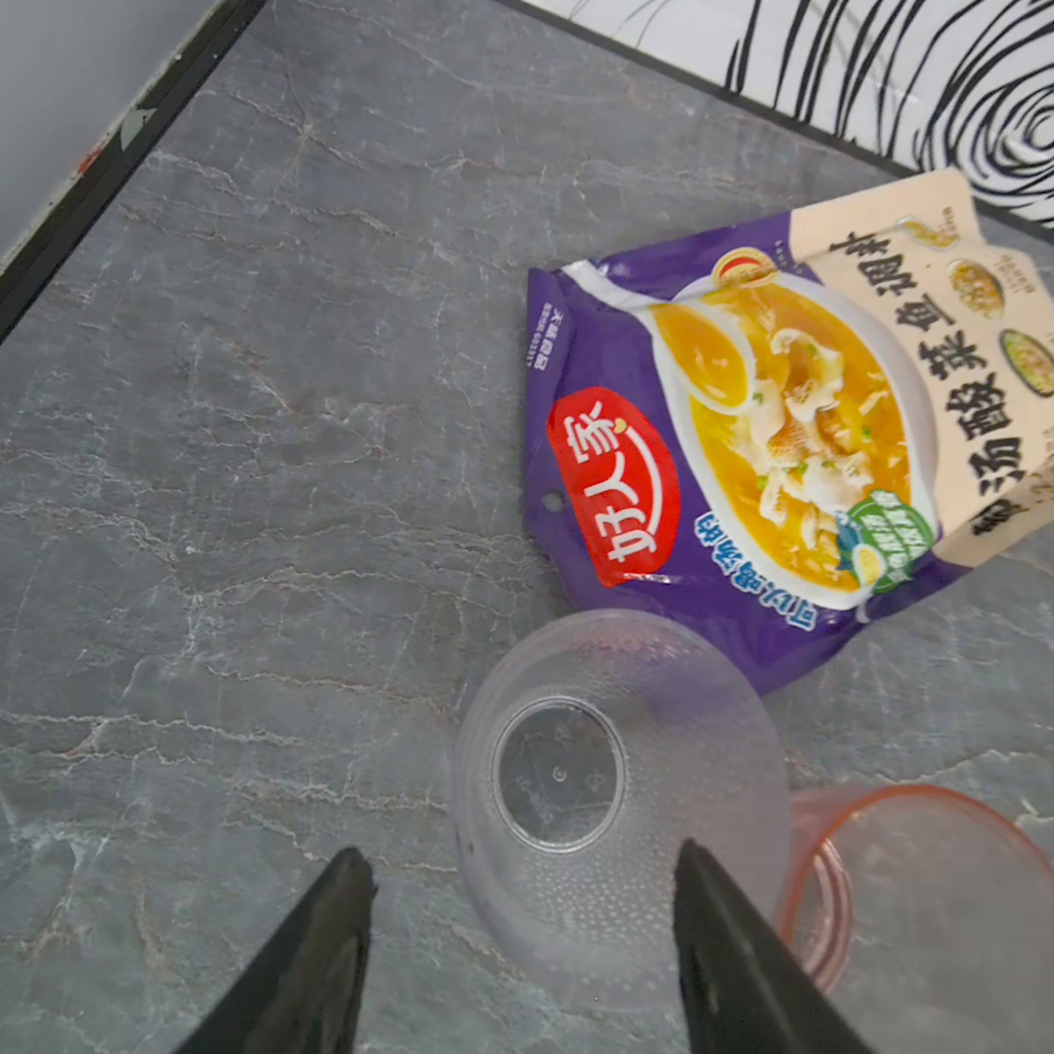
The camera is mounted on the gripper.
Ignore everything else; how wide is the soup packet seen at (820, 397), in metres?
0.159 m
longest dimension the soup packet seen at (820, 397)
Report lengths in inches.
9.2 in
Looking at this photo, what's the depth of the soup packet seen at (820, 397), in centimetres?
22.9 cm
